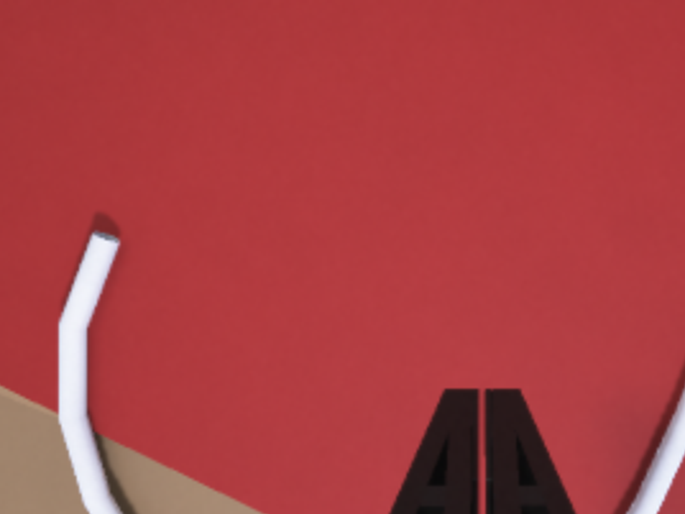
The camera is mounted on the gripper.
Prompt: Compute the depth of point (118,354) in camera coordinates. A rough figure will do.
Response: Maybe 9 in.

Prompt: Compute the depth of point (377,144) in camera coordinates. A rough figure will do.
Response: Maybe 8 in.

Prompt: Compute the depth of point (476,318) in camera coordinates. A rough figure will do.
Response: Maybe 8 in.

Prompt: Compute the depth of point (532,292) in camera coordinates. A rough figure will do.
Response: Maybe 8 in.

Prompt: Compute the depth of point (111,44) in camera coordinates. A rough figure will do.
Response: Maybe 8 in.

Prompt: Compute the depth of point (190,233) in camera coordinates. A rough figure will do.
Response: Maybe 9 in.

